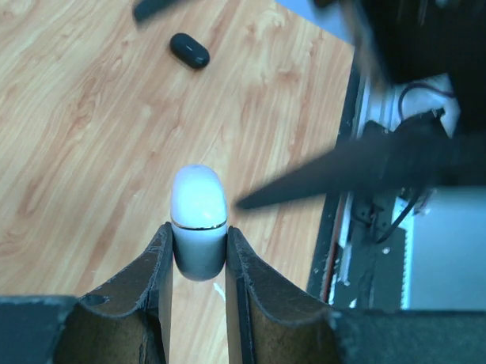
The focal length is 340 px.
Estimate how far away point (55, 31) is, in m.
0.475
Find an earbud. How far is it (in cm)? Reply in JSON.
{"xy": [197, 195], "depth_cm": 13.2}
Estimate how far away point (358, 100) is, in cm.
62.8
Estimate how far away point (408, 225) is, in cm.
55.5
